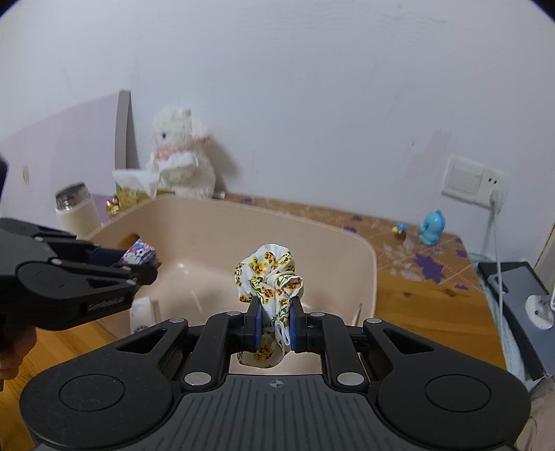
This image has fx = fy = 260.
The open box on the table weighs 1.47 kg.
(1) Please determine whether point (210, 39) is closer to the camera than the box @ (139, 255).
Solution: Nope
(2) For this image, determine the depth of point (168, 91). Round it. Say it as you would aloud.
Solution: Fifty-three centimetres
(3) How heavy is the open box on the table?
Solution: The open box weighs 1.47 kg.
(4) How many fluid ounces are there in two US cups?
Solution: Two US cups hold 16 US fluid ounces.
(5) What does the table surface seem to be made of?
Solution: It seems to be made of wood, or something with a wood-grain finish.
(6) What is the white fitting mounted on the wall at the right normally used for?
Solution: It is normally used for plugging in electrical devices to get power.
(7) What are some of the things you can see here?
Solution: Open box, patterned cloth, robot grippers, blue figurine, wall sockets
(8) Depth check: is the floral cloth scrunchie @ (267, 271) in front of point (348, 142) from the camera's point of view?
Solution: Yep
